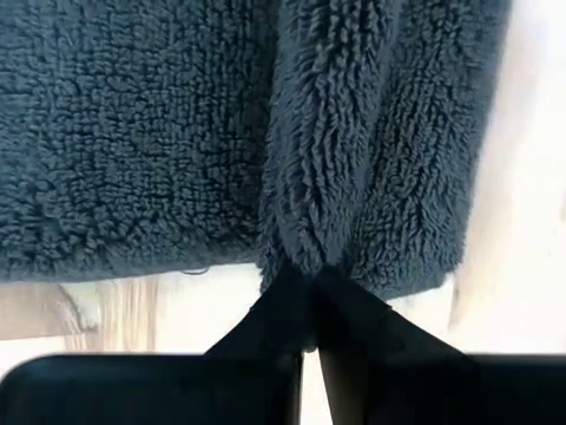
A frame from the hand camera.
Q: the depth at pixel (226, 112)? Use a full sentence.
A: The range from the camera to pixel (226, 112) is 4.5 inches.
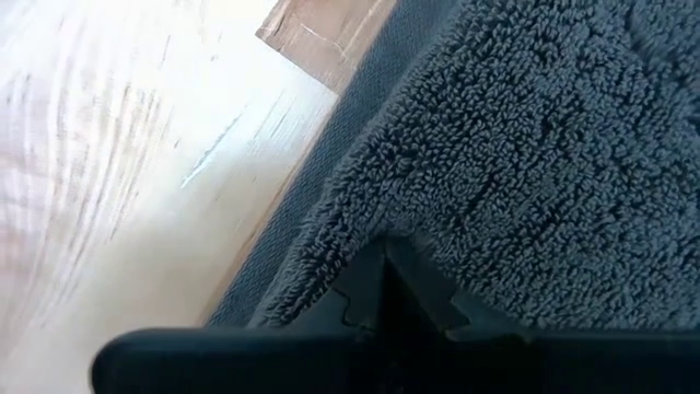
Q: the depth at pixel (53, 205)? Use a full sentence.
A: The range from the camera to pixel (53, 205) is 3.6 inches.
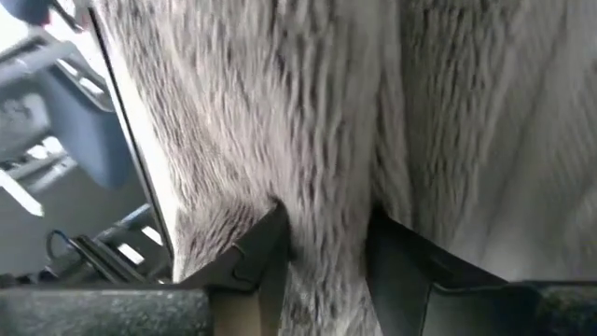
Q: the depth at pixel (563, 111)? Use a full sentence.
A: The range from the camera to pixel (563, 111) is 3.1 inches.
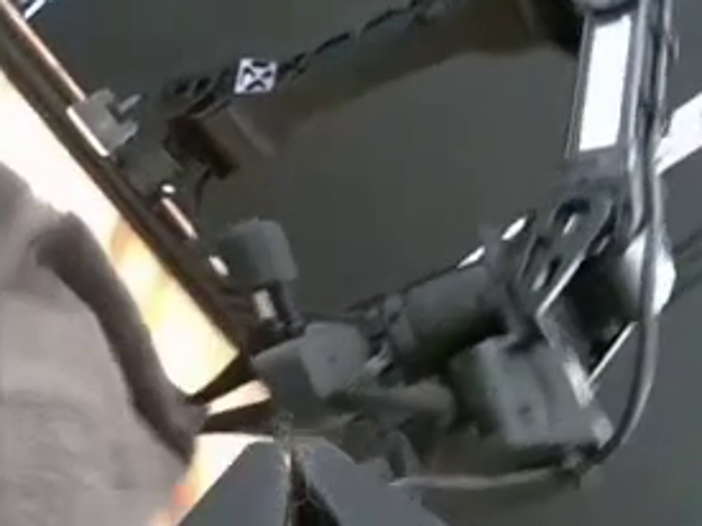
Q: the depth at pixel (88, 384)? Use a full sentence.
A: The range from the camera to pixel (88, 384) is 17.9 inches.
